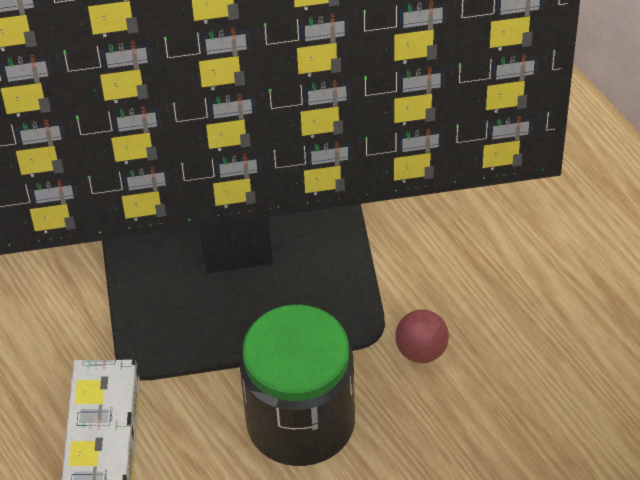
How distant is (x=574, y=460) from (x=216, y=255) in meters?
0.333

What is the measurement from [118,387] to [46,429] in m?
0.072

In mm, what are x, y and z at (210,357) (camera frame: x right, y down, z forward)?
(-88, 94, 1605)

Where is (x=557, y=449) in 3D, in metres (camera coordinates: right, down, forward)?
(0.184, 0.163, 1.558)

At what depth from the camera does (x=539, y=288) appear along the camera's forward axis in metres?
1.648

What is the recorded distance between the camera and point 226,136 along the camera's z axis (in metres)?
1.502

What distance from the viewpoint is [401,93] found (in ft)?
4.900

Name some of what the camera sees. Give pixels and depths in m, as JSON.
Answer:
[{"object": "jar", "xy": [298, 385], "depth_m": 1.471}, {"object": "ball", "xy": [422, 336], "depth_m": 1.577}]

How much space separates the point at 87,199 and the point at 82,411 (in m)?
0.164

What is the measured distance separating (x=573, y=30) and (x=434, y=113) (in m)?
0.125

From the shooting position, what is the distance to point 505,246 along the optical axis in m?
1.674

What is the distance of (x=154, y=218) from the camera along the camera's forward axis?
156.8 cm

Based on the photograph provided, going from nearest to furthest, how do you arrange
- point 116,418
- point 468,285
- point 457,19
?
point 457,19, point 116,418, point 468,285

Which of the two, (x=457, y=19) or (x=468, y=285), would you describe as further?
(x=468, y=285)

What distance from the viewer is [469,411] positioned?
1580mm

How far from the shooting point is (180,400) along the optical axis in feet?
5.230

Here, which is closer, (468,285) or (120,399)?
(120,399)

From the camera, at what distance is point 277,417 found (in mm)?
1495
